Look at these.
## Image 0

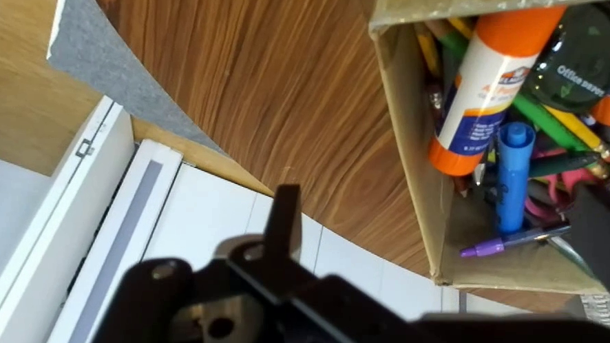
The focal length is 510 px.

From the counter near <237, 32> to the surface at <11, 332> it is 1594 millimeters.
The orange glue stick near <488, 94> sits 202 millimeters from the camera.
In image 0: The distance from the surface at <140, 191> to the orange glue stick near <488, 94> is 2008 millimeters.
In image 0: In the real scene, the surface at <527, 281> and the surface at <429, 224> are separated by 97 millimeters, point to point.
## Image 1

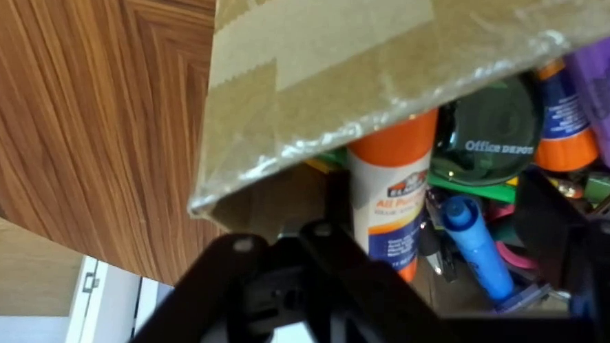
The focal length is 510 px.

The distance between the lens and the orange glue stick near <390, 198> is 160 millimeters.
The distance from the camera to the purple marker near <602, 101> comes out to 163 millimeters.
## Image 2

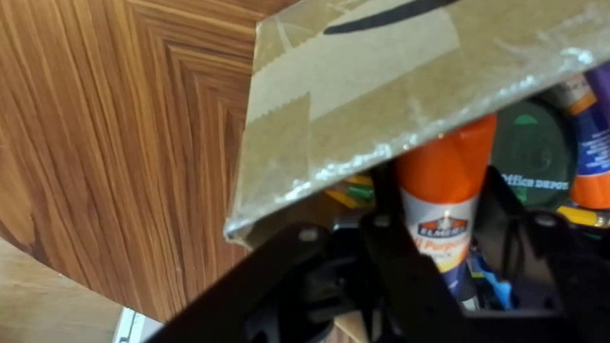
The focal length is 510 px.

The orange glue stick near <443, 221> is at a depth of 151 millimeters.
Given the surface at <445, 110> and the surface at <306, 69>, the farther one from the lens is the surface at <306, 69>.
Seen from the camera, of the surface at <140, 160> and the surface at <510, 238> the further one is the surface at <140, 160>.
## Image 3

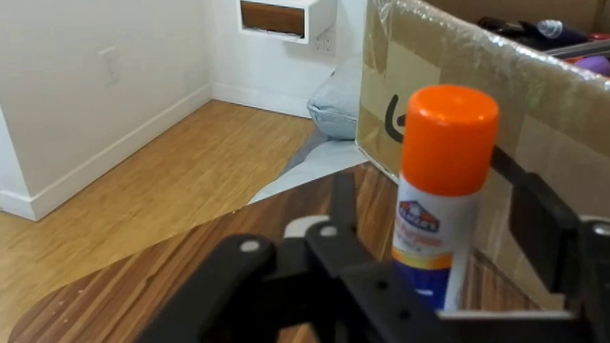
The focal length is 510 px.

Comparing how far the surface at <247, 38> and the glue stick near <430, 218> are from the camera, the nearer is the glue stick near <430, 218>.
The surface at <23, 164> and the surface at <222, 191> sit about 691 millimeters from each other.
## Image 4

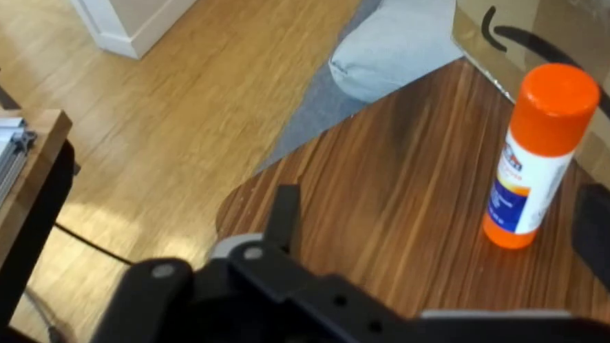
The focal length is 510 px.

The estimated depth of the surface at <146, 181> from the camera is 1618 millimeters.
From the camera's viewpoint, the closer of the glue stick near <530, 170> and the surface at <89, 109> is the glue stick near <530, 170>.
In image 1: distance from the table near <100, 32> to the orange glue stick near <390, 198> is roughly 142 millimeters
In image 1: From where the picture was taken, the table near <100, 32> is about 216 millimeters away.
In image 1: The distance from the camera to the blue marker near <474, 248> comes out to 237 millimeters.
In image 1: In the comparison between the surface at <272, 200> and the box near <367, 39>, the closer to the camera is the box near <367, 39>.
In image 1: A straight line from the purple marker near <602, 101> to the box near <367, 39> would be 91 millimeters long.
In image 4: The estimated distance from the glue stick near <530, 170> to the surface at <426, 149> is 103 millimeters.
